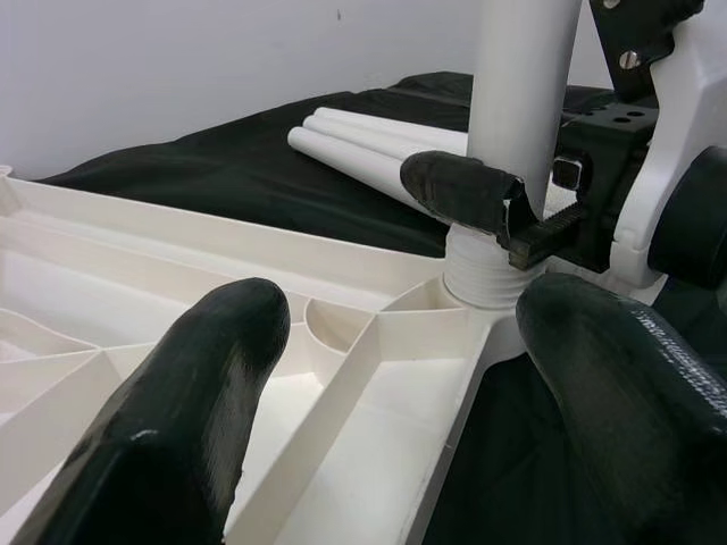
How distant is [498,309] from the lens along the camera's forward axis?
21.4 centimetres

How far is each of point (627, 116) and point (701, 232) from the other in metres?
0.053

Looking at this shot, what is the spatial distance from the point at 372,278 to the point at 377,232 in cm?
9.8

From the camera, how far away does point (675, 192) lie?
0.486 ft

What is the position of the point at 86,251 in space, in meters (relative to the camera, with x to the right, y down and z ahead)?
(-0.208, -0.015, 0.326)

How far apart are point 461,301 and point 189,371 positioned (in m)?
0.174

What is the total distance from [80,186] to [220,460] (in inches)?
19.44

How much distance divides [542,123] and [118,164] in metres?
0.465

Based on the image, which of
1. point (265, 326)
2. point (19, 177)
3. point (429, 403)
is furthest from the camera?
point (19, 177)

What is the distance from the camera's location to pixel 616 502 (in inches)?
2.69

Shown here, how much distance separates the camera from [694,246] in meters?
0.144

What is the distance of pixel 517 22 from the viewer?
0.157 m

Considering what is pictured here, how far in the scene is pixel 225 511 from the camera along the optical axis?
0.218 feet

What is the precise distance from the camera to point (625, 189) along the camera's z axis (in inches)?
6.26

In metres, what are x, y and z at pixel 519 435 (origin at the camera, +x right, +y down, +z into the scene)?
(0.070, 0.079, 0.220)

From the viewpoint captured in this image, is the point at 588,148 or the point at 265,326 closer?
the point at 265,326

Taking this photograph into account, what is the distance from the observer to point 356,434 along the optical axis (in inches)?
7.57

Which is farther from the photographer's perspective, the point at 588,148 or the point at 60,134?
the point at 60,134

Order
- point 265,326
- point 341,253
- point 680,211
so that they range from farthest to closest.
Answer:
point 341,253 > point 680,211 > point 265,326

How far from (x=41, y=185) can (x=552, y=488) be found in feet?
1.561

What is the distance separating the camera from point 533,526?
18.6 centimetres

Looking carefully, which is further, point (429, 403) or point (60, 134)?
point (60, 134)

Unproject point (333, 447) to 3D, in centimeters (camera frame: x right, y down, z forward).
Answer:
(-1.7, 7.2, 18.8)
